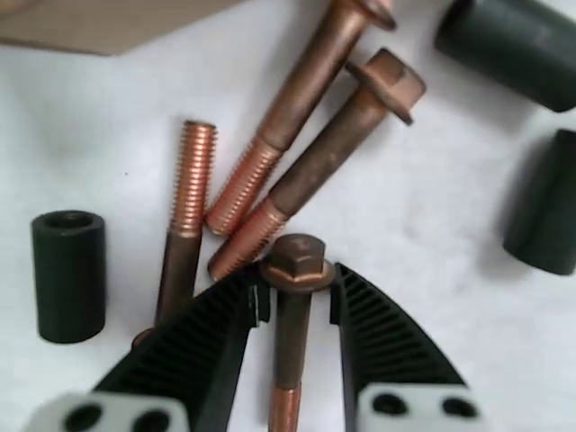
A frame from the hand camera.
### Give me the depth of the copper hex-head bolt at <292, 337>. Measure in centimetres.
11.9 centimetres

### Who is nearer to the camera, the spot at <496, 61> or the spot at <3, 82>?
The spot at <496, 61>

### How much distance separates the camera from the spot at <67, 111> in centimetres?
11.3 centimetres

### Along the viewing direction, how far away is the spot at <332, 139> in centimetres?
9.9 centimetres

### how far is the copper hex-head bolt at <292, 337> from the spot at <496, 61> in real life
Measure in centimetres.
8.8 centimetres

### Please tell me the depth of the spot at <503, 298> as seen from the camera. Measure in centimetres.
12.2 centimetres

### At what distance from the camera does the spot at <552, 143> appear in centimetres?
10.1 centimetres

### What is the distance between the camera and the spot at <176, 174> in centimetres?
10.9 centimetres

